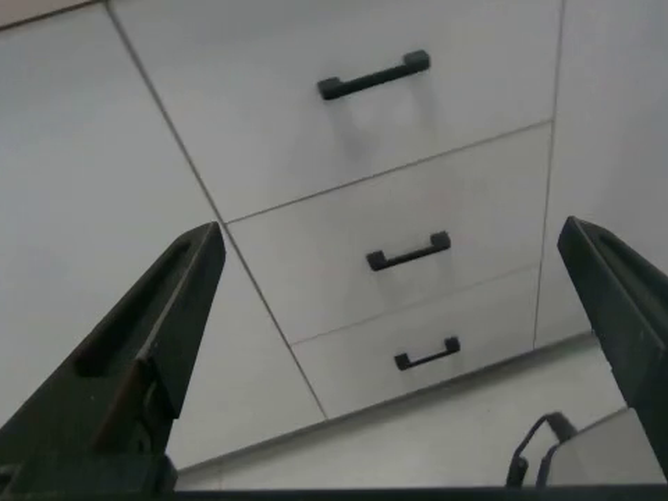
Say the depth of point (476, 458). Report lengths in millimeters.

Its depth is about 731 mm.

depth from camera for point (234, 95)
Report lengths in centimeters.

It's 38.7 cm away.

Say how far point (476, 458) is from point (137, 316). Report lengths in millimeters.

Best guess: 775 mm.

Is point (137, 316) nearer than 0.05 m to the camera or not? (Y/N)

N.

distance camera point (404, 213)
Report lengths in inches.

20.0 in.

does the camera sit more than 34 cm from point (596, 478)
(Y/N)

Y.

